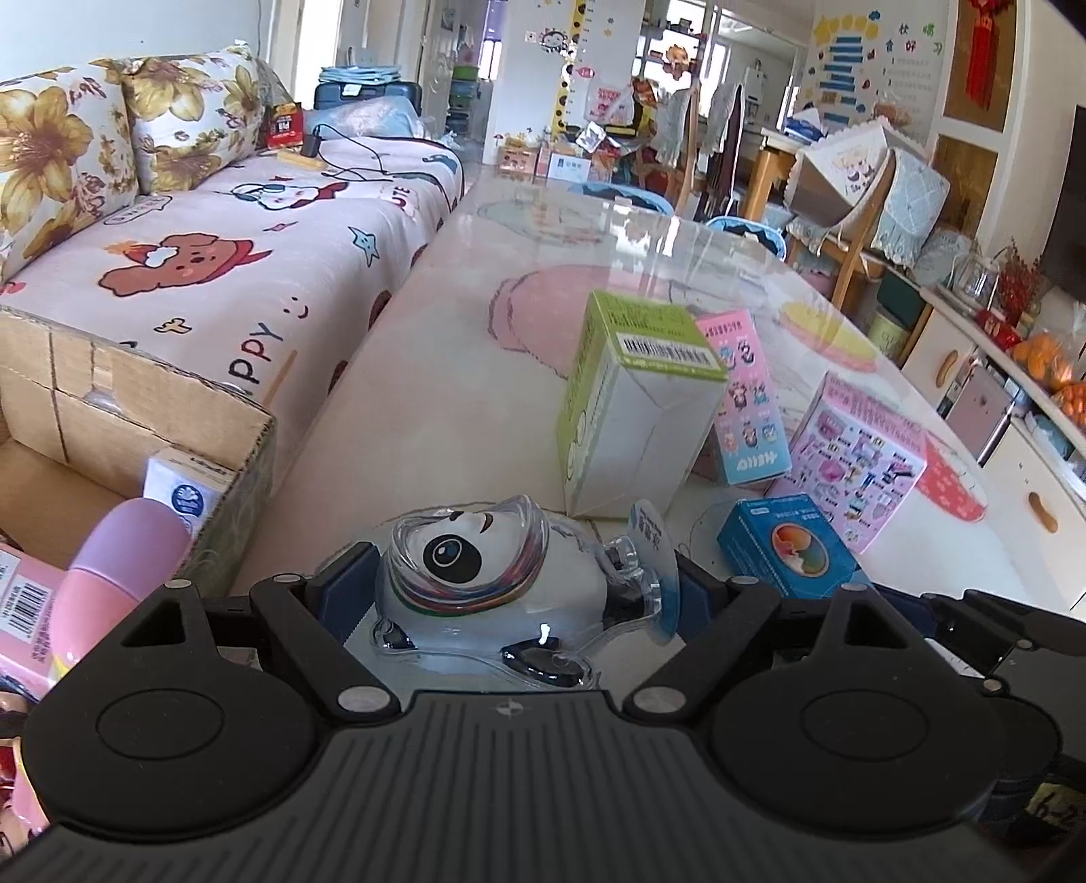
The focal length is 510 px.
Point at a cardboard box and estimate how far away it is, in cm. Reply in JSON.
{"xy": [646, 378], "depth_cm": 16.7}
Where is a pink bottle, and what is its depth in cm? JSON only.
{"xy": [137, 547], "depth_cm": 10.9}
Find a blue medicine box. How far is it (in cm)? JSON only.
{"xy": [778, 541], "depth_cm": 18.0}
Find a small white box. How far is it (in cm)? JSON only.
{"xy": [563, 167], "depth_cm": 338.9}
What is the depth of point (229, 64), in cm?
82.8
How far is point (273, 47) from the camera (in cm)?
135.3
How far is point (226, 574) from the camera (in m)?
0.146
